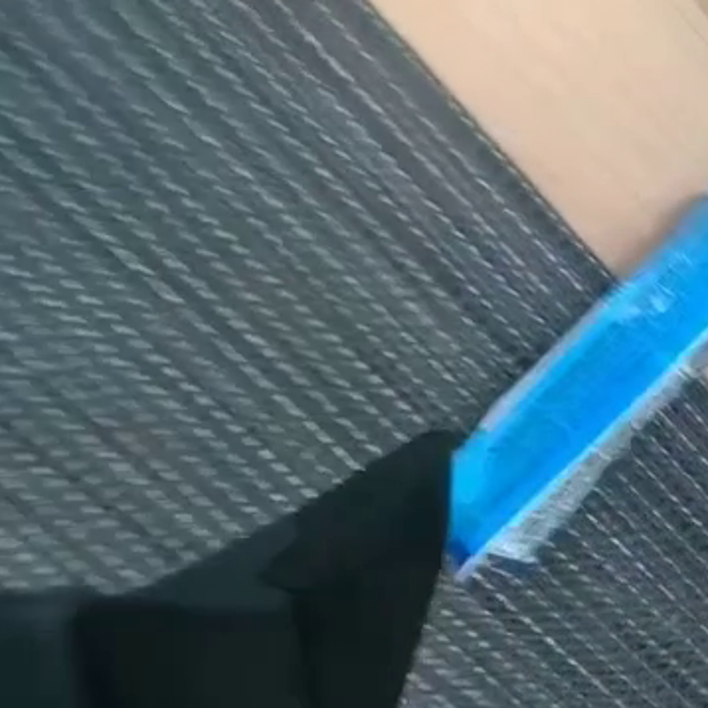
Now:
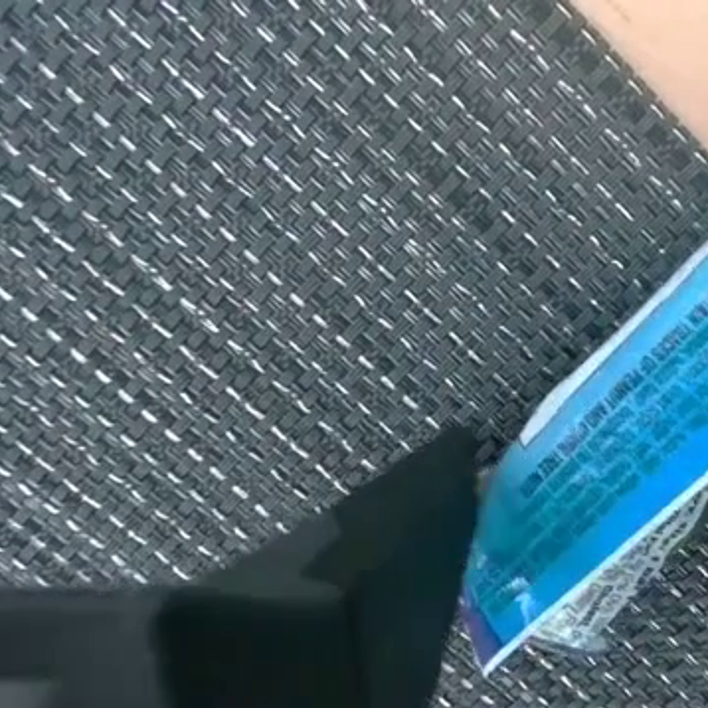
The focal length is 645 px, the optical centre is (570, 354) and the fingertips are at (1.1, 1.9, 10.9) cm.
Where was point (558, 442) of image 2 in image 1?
[505, 428]
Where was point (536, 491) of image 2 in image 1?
[492, 458]
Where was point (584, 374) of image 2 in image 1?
[519, 389]
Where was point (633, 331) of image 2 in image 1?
[550, 362]
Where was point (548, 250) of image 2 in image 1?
[497, 310]
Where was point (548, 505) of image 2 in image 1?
[500, 468]
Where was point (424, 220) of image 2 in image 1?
[418, 290]
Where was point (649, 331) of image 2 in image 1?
[561, 363]
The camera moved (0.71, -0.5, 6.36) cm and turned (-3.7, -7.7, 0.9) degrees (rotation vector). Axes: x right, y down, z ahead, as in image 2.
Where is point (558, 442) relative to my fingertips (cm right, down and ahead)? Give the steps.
Same point in image 1: (505, 428)
Lens distortion: small
Without the rotation = (505, 428) rotated by (3.7, 7.7, -0.9) degrees = (593, 386)
Parallax in y = 386 - 442 = -56 px
Pixels from centre = 386 - 354 = 32 px
Depth = (focal length · move down - pixels from centre · move ahead) / parallax = (645 · (-0.5) - 32 · 6.36) / (-56) = (-322.5 - 203.52) / (-56) = -526.02 / (-56) = 9.4 cm
Right of the camera = (x - centre x) · depth / focal length = (558 - 570) · 9.4 / 645 = -0.2 cm
Down from the camera = (y - centre y) · depth / focal length = (442 - 354) · 9.4 / 645 = 1.3 cm
From the fingertips = (right, down, depth) - fingertips = (-0.2, 1.3, 9.4) - (1.1, 1.9, 10.9) = (-1.3, -0.6, -1.5) cm
Would closing now pinch that exact spot? maybe
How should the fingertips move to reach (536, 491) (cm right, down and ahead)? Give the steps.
Same point in image 1: (492, 458)
Lens distortion: small
Without the rotation = (492, 458) rotated by (3.7, 7.7, -0.9) degrees = (581, 416)
Parallax in y = 416 - 491 = -75 px
Pixels from centre = 416 - 354 = 62 px
Depth = (focal length · move down - pixels from centre · move ahead) / parallax = (645 · (-0.5) - 62 · 6.36) / (-75) = (-322.5 - 394.32) / (-75) = -716.82 / (-75) = 9.6 cm
Right of the camera = (x - centre x) · depth / focal length = (536 - 570) · 9.6 / 645 = -0.5 cm
Down from the camera = (y - centre y) · depth / focal length = (491 - 354) · 9.6 / 645 = 2.0 cm
From the fingertips = (right, down, depth) - fingertips = (-0.5, 2.0, 9.6) - (1.1, 1.9, 10.9) = (-1.6, 0.1, -1.3) cm
Would closing now pinch that exact spot? yes
